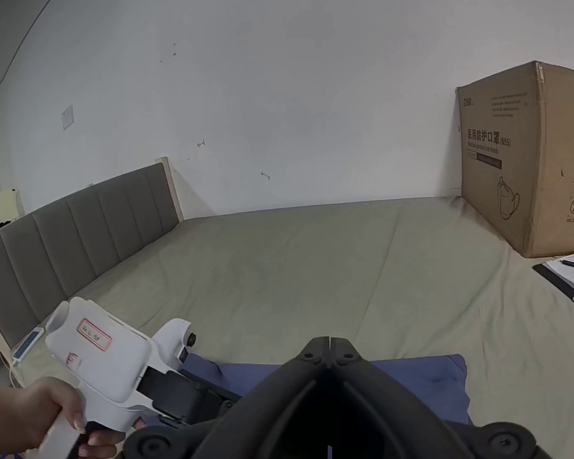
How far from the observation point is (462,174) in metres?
0.932

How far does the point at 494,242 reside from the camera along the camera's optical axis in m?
0.557

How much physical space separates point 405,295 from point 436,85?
0.937 m

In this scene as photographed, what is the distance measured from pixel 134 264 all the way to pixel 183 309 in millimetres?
517

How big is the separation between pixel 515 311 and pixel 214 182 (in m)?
1.352

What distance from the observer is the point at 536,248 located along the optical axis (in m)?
0.431

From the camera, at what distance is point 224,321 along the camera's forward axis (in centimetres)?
50.2

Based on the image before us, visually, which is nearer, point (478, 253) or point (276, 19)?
point (478, 253)

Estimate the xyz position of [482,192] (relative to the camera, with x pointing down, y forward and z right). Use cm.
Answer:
(-13.9, 72.7, 69.9)

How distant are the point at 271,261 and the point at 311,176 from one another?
58.1cm

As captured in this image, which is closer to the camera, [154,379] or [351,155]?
[154,379]

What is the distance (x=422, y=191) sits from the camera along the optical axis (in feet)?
3.422

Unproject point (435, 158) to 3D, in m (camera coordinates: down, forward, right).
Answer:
(-0.322, 0.969, 0.649)

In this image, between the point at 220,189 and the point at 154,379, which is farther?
the point at 220,189

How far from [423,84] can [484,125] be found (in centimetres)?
36.2

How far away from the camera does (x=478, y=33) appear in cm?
67.0

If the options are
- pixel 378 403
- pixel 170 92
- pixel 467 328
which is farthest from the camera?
pixel 170 92

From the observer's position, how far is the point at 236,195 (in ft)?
4.335

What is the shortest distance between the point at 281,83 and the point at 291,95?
75 millimetres

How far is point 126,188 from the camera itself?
1.074 m

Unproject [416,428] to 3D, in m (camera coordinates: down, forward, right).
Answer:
(0.050, 0.045, 0.030)

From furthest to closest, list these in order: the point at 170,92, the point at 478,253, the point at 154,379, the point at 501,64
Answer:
the point at 170,92 → the point at 501,64 → the point at 478,253 → the point at 154,379

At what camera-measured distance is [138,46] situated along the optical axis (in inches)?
44.69
